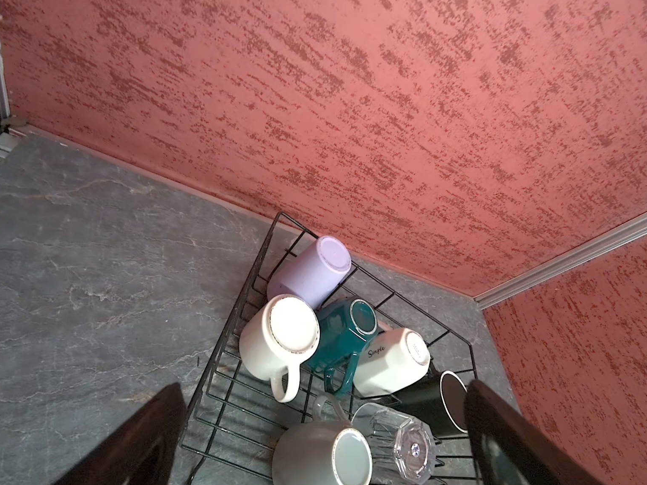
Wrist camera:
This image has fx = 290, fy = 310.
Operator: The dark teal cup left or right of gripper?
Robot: right
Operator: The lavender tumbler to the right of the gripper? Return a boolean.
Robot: false
